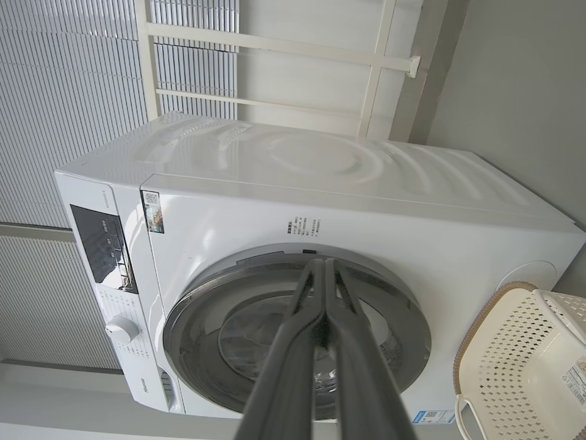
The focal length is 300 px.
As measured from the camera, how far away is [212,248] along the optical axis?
0.49m

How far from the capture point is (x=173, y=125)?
2.456ft

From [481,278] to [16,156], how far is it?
205.7cm

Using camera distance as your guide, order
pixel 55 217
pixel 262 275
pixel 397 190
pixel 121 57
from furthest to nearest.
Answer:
1. pixel 55 217
2. pixel 121 57
3. pixel 397 190
4. pixel 262 275

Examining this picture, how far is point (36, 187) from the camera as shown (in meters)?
1.64

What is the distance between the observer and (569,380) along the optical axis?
17.86 inches

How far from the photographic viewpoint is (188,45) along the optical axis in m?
1.33

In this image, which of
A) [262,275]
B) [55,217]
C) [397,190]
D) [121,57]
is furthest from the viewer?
[55,217]

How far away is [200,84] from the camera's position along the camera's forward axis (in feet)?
4.52

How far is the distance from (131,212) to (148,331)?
0.26m

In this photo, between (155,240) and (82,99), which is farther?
(82,99)

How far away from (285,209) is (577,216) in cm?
53.1

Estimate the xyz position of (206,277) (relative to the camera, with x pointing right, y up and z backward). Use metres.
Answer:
(-0.137, -0.092, -0.475)

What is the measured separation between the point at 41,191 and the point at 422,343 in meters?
1.97

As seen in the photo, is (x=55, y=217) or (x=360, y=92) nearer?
(x=360, y=92)

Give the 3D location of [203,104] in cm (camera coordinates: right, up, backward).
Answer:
(-40.2, 51.4, -141.1)

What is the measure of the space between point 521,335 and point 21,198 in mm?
2230

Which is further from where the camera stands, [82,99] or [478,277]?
[82,99]

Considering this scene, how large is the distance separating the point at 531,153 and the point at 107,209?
83.5 cm

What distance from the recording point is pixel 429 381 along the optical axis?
0.64 metres

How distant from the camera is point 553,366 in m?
0.49

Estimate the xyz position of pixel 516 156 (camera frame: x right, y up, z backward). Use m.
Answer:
(0.531, 0.153, -0.682)

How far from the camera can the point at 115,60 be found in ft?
4.46
